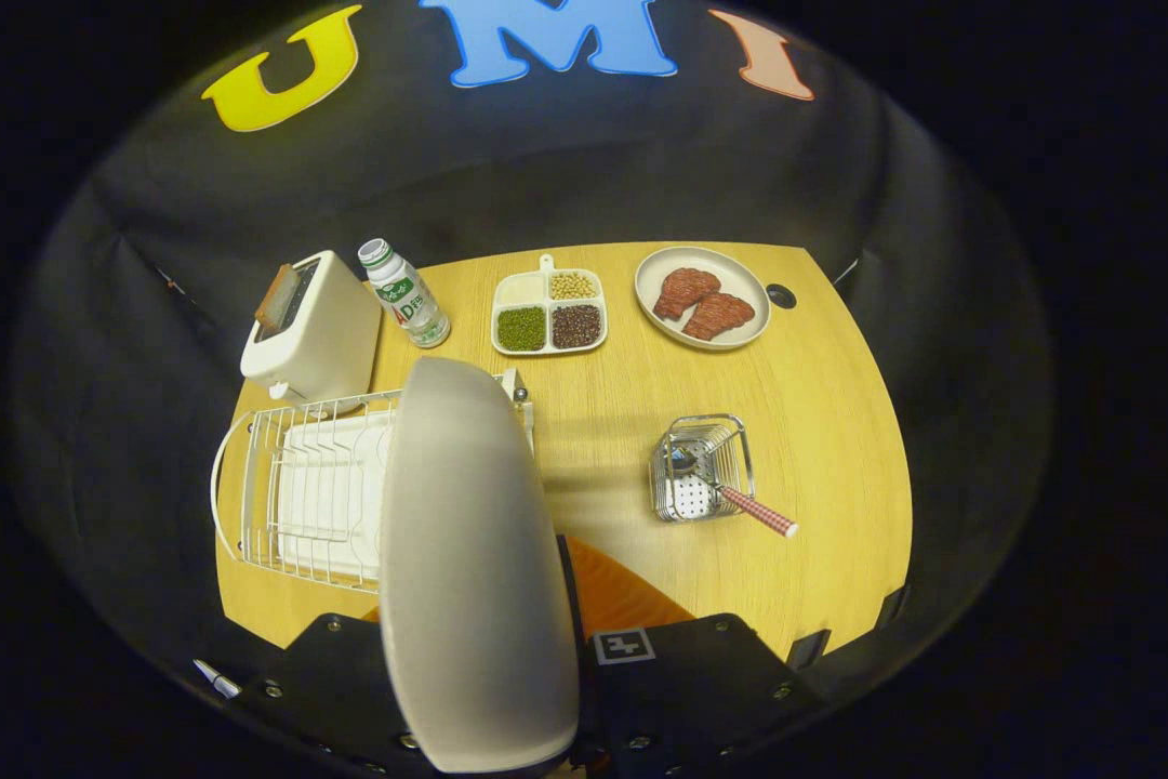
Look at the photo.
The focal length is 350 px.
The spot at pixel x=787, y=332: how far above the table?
0.0 cm
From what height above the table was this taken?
39.2 cm
